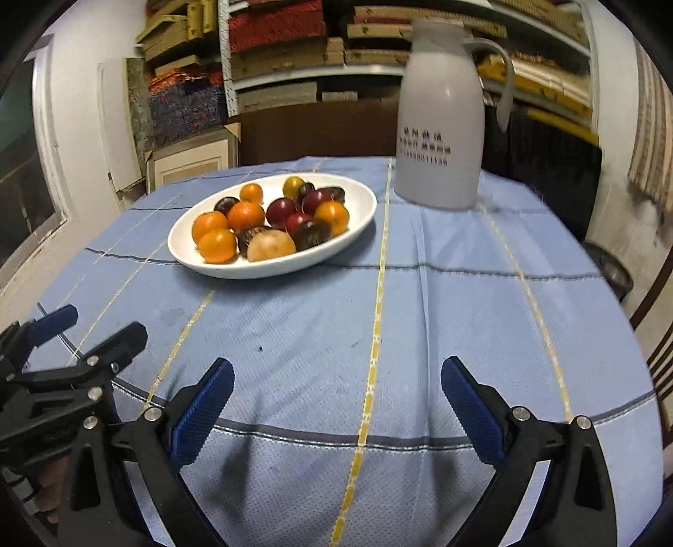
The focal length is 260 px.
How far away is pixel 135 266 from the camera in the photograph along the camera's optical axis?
0.281m

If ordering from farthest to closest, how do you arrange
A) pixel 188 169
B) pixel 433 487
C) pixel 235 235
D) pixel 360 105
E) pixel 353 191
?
pixel 188 169
pixel 360 105
pixel 353 191
pixel 235 235
pixel 433 487

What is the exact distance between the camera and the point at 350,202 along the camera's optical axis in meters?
0.330

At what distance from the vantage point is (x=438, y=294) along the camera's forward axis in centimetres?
21.6

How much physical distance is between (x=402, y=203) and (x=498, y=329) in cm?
24.8

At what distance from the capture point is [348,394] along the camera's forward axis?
15.3 centimetres

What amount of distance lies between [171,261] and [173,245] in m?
0.052

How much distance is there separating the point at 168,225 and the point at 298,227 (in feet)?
0.975

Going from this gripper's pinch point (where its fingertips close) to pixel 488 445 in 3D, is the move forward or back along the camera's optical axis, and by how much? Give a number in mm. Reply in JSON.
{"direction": "back", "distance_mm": 68}

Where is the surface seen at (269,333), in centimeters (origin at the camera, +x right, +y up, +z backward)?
(-5.3, -3.6, -19.3)

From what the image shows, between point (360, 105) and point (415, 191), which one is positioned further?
point (360, 105)

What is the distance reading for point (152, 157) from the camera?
1.058 meters

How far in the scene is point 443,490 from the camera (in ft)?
0.325

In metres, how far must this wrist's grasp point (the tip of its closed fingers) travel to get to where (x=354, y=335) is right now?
0.061

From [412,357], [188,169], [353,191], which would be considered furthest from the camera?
[188,169]

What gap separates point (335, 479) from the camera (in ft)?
0.364

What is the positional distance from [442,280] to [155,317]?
0.282 m

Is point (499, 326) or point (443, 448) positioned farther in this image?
point (499, 326)

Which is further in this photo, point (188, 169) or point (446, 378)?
point (188, 169)

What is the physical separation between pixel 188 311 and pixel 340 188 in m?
0.244

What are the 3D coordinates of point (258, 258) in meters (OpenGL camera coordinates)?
(-0.067, 0.024, -0.208)

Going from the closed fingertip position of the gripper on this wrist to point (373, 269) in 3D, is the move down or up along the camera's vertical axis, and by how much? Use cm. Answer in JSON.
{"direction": "up", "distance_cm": 5.3}

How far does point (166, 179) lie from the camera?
1.105 meters

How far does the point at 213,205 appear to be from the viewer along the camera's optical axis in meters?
0.342

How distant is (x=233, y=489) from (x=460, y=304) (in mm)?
217

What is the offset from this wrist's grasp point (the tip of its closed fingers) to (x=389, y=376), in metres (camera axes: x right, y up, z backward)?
(0.032, -0.023, -0.032)

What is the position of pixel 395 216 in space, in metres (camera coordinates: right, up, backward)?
(0.076, 0.094, -0.332)
